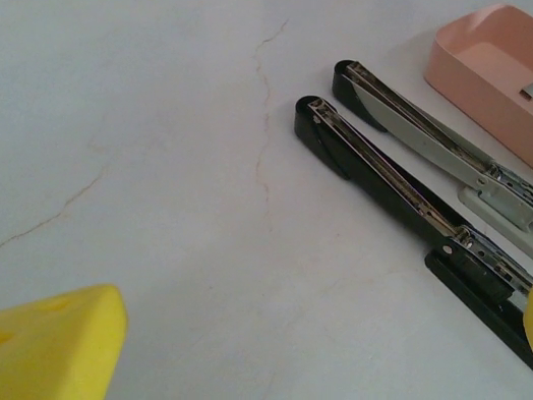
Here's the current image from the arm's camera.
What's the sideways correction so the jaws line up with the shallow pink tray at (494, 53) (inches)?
right by 7.1 inches
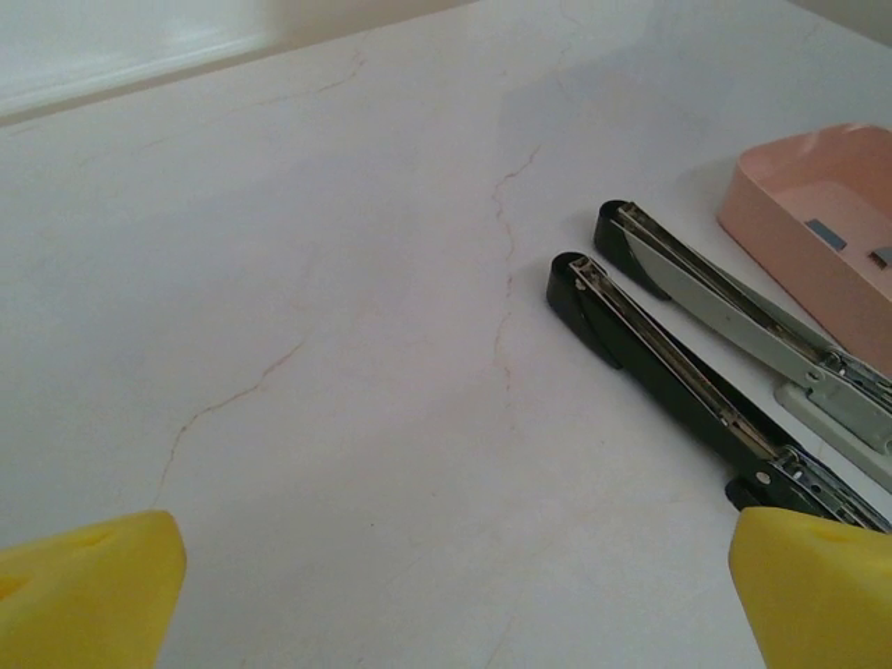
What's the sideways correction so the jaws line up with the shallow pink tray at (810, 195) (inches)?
right by 9.8 inches
